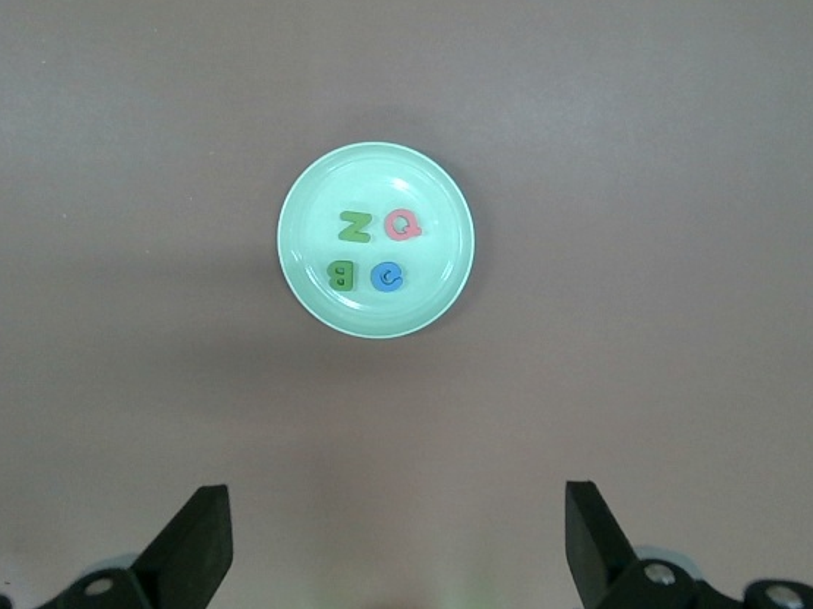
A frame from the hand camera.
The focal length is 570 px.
[request] Determine whether the green plate at x=375, y=239 is within 24 cm of the end-effector fingertips. Return a boolean.
[reply] false
